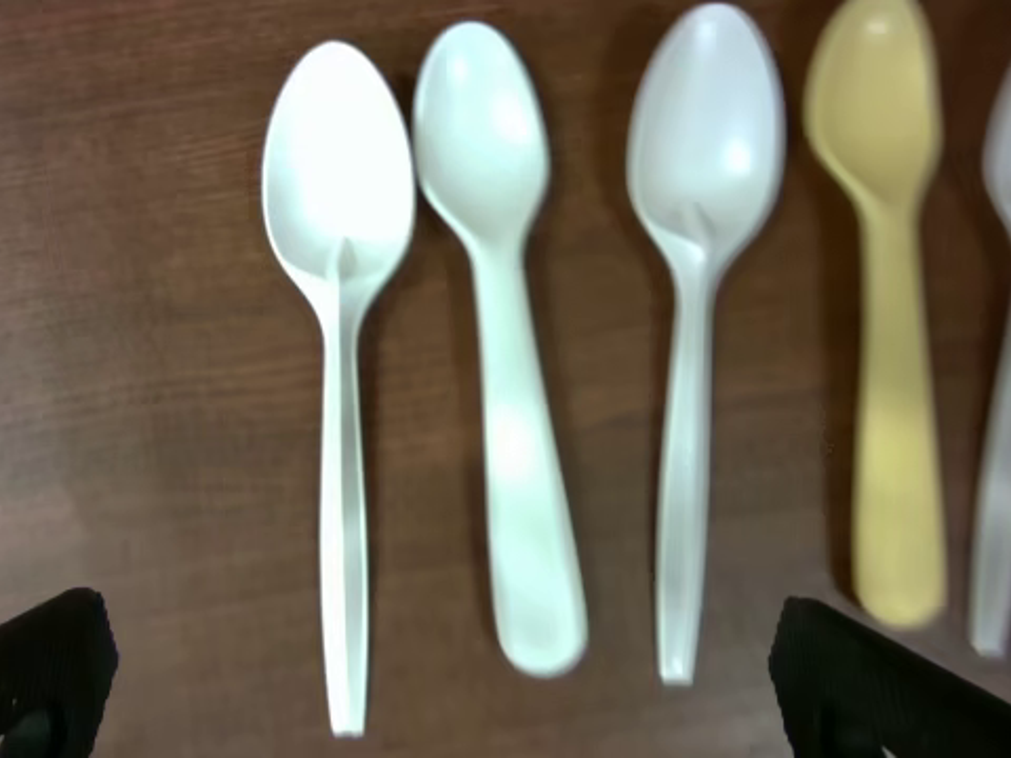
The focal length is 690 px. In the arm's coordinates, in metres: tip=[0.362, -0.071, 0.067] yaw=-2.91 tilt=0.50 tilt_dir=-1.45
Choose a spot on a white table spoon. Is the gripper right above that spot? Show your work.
White table spoon: at (481, 150)
Spot straight below the gripper: (422, 536)
Gap right in the image ≈ 0.014 m
Gap up in the image ≈ 0.096 m
Image right, in the arm's axes = (cos(yaw), sin(yaw)) = (cos(-2.91), sin(-2.91)) = (-0.973, -0.230)
Image up, in the arm's axes = (-sin(yaw), cos(yaw)) = (0.230, -0.973)
Move = gap right × image right + gap up × image up = 0.014 × (-0.973, -0.230) + 0.096 × (0.230, -0.973) = (0.008, -0.097) m
Goal = tip + move = (0.362, -0.071) + (0.008, -0.097) = (0.370, -0.168) m
Distance to move = √(0.008² + (-0.097)²) = 0.097 m
Lined up (within 0.02 m)? 0.097 ≥ 0.02, so no
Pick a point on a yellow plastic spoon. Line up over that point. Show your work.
Yellow plastic spoon: at (875, 129)
Spot straight below the gripper: (422, 536)
Gap right in the image ≈ 0.114 m
Gap up in the image ≈ 0.104 m
Image right, in the arm's axes = (cos(yaw), sin(yaw)) = (cos(-2.91), sin(-2.91)) = (-0.973, -0.230)
Image up, in the arm's axes = (-sin(yaw), cos(yaw)) = (0.230, -0.973)
Move = gap right × image right + gap up × image up = 0.114 × (-0.973, -0.230) + 0.104 × (0.230, -0.973) = (-0.087, -0.127) m
Goal = tip + move = (0.362, -0.071) + (-0.087, -0.127) = (0.275, -0.198) m
Distance to move = √((-0.087)² + (-0.127)²) = 0.154 m
Lined up before the move (within 0.02 m)? 0.154 ≥ 0.02, so no
